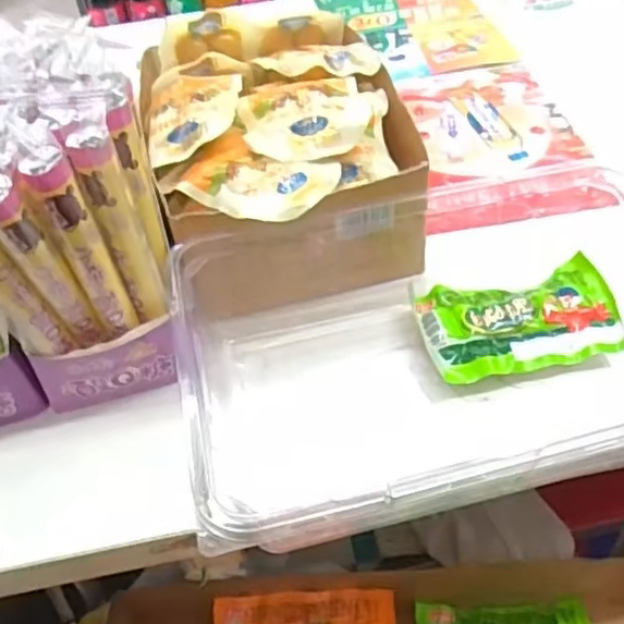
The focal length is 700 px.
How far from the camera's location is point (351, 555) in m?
0.635

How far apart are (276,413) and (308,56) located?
0.231 meters

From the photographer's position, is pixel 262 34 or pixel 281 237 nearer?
pixel 281 237

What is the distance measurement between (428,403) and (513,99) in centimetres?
30.6

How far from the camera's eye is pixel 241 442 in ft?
1.135

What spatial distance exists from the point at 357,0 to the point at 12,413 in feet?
1.780

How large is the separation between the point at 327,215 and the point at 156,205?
0.290 feet

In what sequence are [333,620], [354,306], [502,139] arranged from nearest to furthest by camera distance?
1. [354,306]
2. [333,620]
3. [502,139]

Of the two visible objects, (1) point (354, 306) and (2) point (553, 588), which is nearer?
(1) point (354, 306)

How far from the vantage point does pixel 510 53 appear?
1.975ft

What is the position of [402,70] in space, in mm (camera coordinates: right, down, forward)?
(78, -209, 600)

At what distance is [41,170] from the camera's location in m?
0.272

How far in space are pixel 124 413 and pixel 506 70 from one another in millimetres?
423

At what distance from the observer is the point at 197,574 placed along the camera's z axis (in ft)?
1.500

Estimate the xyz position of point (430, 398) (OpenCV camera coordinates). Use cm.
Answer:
(6.2, 4.5, 36.5)

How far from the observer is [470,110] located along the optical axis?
0.545 meters

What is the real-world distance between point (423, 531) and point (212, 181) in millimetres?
420

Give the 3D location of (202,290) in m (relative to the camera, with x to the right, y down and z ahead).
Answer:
(-0.065, -0.013, 0.413)

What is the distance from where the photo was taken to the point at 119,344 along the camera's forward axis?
1.128 ft

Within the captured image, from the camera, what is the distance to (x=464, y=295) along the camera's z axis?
1.286ft

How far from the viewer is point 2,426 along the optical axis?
14.67 inches

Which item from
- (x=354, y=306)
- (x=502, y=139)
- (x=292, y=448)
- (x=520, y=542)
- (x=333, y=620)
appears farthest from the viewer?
(x=520, y=542)

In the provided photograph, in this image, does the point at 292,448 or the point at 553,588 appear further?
the point at 553,588
